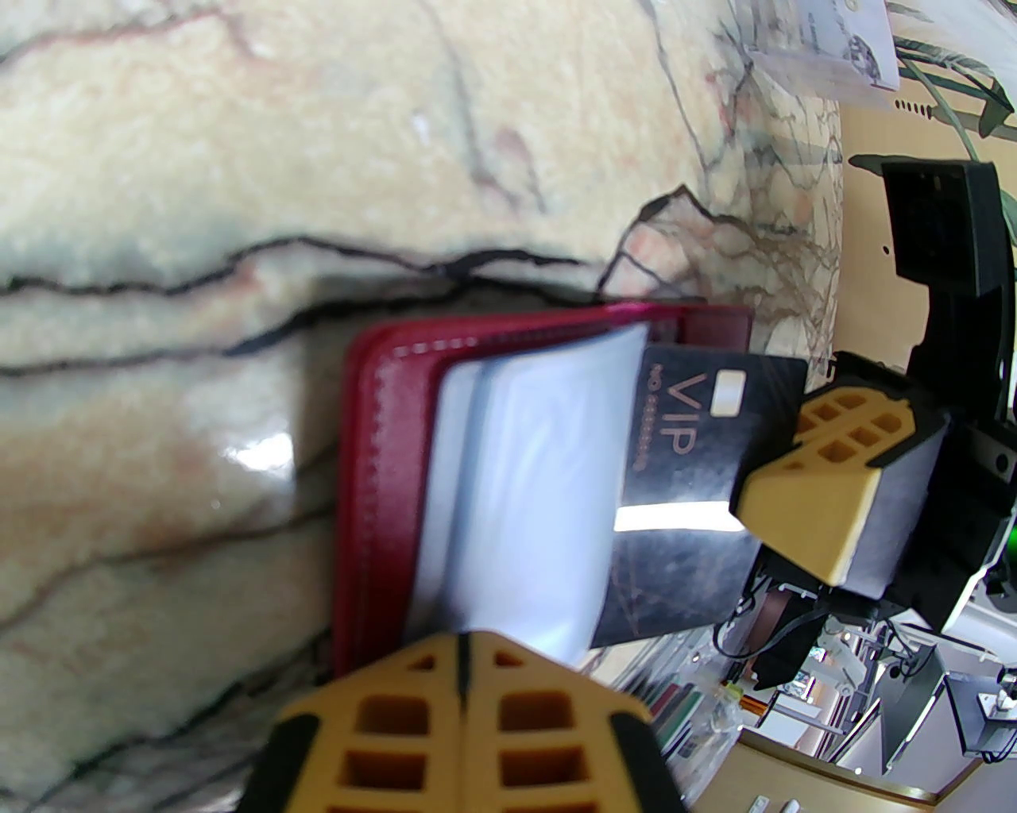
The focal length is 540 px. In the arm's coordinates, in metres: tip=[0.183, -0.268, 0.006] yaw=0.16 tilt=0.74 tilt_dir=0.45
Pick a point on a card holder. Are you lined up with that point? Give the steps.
Card holder: pixel (382, 476)
Going straight down, the gripper lands at: (423, 627)
Gap right in the picture ≈ -0.011 m
Gap up in the picture ≈ 0.038 m
Picture right, in the arm's axes = (cos(yaw), sin(yaw)) = (cos(0.16), sin(0.16)) = (0.987, 0.159)
Picture up, in the arm's axes = (-sin(yaw), cos(yaw)) = (-0.159, 0.987)
Move = gap right × picture right + gap up × picture up = -0.011 × (0.987, 0.159) + 0.038 × (-0.159, 0.987) = (-0.017, 0.036) m
Goal = tip + move = (0.183, -0.268) + (-0.017, 0.036) = (0.166, -0.232) m
Length of the move = √((-0.017)² + 0.036²) = 0.040 m
Lined up (within 0.02 m)? 0.040 ≥ 0.02, so no
